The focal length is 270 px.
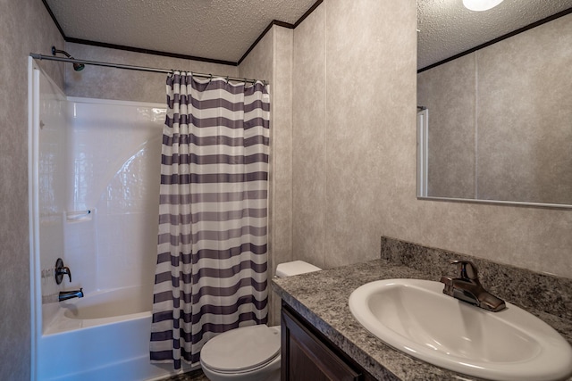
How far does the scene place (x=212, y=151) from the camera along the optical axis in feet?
5.82

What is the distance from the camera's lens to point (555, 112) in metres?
0.73

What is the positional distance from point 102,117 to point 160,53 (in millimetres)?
772

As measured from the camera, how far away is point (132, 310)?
7.64ft

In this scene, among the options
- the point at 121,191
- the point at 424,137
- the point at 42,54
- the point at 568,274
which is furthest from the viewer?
the point at 121,191

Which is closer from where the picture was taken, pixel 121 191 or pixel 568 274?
pixel 568 274

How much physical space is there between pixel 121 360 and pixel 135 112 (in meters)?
1.91

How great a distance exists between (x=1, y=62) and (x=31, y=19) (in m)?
0.54

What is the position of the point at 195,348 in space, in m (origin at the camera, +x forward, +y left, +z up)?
(1.78, 0.60, -1.05)

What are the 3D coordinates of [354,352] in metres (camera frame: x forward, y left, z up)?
(0.58, -0.15, -0.35)

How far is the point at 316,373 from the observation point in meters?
0.73

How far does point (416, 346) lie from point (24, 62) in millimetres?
2096

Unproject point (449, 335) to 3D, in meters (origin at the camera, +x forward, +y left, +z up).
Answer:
(0.77, -0.47, -0.42)

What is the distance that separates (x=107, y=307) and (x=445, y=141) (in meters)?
2.69

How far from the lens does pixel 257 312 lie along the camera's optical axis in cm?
193

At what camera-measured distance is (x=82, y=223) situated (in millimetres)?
2209

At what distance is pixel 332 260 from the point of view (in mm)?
1591

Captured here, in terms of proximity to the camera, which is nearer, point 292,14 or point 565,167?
point 565,167

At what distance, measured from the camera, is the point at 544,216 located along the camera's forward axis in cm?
74

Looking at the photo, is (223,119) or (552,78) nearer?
(552,78)

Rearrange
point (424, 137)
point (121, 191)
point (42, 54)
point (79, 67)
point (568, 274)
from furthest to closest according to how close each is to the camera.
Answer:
point (121, 191) > point (79, 67) > point (42, 54) > point (424, 137) > point (568, 274)

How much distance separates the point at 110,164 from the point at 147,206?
18.3 inches

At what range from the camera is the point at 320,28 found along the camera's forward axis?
1.67 m
